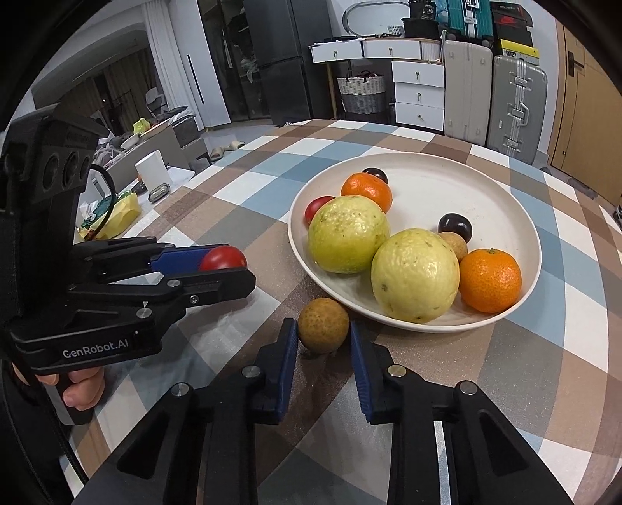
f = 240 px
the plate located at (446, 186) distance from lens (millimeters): 203
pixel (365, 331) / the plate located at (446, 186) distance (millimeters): 179
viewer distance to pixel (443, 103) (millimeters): 1060
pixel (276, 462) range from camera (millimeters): 91
